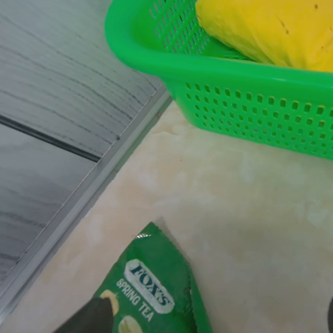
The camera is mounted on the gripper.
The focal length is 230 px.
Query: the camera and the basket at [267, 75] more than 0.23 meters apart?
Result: No
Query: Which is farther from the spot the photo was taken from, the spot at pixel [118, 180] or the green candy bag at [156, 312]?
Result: Of the spot at pixel [118, 180] and the green candy bag at [156, 312], the more distant from the viewpoint is the spot at pixel [118, 180].
